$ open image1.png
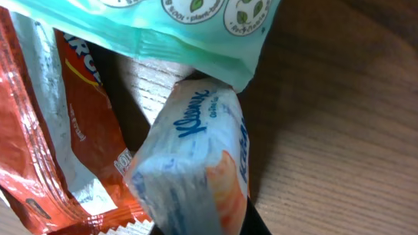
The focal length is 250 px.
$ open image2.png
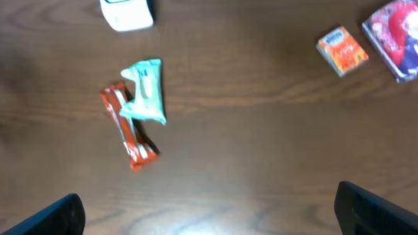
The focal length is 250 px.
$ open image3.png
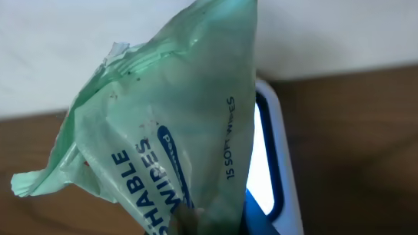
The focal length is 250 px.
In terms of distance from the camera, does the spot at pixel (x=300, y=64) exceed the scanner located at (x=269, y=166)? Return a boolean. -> true
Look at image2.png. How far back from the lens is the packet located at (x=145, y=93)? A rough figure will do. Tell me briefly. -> The packet located at (x=145, y=93) is at a depth of 45 centimetres.
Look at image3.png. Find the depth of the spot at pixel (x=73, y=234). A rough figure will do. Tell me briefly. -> The spot at pixel (x=73, y=234) is at a depth of 23 centimetres.
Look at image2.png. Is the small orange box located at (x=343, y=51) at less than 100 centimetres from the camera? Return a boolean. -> true
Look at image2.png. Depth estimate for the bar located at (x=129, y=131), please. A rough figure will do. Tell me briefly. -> The distance between the lens and the bar located at (x=129, y=131) is 45 centimetres.
